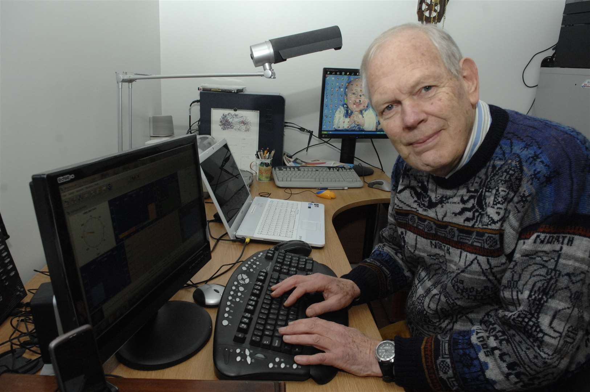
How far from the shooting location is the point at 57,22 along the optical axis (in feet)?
3.53

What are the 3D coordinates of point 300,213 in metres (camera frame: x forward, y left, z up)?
(1.40, -0.02, -0.07)

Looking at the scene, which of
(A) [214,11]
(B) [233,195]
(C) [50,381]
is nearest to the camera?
(C) [50,381]

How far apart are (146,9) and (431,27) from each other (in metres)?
1.41

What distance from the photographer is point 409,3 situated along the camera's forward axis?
2008mm

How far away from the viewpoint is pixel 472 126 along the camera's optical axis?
2.77 ft

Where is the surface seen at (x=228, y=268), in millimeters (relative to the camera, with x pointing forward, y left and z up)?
(1047, 183, -201)

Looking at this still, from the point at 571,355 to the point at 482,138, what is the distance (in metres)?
0.46

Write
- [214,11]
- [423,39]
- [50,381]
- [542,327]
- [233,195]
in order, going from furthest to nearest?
[214,11]
[233,195]
[423,39]
[542,327]
[50,381]

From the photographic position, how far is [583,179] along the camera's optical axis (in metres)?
0.71

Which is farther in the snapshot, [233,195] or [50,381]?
[233,195]

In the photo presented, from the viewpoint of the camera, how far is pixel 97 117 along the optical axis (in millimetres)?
1313

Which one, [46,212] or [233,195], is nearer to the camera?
[46,212]

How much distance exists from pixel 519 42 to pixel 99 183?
2302 mm

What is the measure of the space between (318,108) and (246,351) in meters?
1.65

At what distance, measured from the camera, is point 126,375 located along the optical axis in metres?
0.67

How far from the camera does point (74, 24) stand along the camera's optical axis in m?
1.16

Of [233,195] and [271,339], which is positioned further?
[233,195]

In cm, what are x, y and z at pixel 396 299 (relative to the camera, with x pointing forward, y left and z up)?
(174, -47, -48)

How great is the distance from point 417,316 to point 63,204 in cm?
88

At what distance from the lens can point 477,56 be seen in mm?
2102

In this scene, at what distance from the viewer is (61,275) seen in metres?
0.50

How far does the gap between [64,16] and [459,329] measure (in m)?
1.38
